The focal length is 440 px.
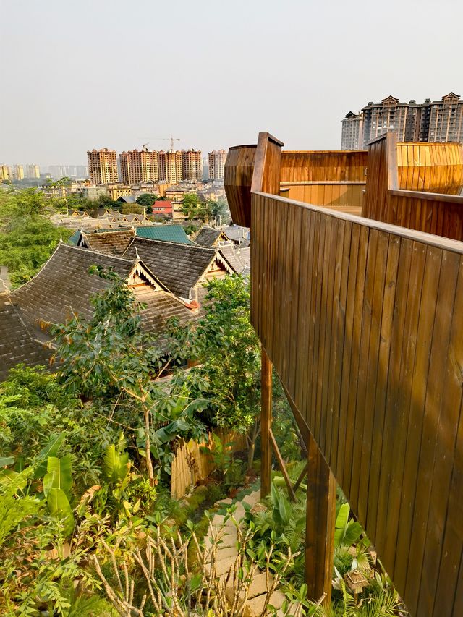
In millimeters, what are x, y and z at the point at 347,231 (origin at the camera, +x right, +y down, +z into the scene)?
(597, -398, 2256)

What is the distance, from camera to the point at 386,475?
1.98 metres

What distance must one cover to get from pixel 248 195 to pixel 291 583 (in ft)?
16.1

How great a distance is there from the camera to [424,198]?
14.0ft

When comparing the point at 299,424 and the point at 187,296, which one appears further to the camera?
the point at 187,296

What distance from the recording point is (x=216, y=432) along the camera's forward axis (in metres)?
9.66

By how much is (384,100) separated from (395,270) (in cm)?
1913

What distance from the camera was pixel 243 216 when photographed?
22.3ft

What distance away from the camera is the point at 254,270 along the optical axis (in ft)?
17.4

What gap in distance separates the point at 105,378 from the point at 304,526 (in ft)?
13.3

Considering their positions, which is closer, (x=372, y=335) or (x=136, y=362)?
(x=372, y=335)

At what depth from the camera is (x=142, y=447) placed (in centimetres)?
814

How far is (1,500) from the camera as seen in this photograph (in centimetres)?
448

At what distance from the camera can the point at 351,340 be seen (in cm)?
228

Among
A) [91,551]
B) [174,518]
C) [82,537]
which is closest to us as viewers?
[82,537]

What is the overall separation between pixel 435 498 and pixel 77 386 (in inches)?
272

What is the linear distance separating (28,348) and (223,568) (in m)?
7.76

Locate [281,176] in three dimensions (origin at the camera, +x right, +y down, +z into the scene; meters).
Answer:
(0.94, -2.51, 8.36)

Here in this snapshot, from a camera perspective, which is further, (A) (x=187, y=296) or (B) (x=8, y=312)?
(A) (x=187, y=296)

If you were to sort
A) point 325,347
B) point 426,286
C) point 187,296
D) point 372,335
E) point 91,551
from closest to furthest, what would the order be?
1. point 426,286
2. point 372,335
3. point 325,347
4. point 91,551
5. point 187,296

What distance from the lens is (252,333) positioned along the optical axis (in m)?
9.16

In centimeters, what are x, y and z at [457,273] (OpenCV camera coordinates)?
(72, -11, 139)

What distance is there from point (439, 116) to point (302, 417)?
804 inches
